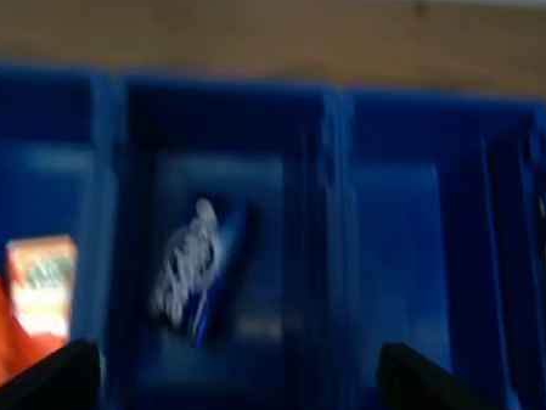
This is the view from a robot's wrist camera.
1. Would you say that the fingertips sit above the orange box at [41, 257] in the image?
no
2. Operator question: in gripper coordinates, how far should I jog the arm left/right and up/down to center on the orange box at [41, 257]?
10.2 cm to the left, 3.6 cm down
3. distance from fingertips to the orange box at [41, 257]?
about 14.1 cm
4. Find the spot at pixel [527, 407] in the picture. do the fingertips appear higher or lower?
higher
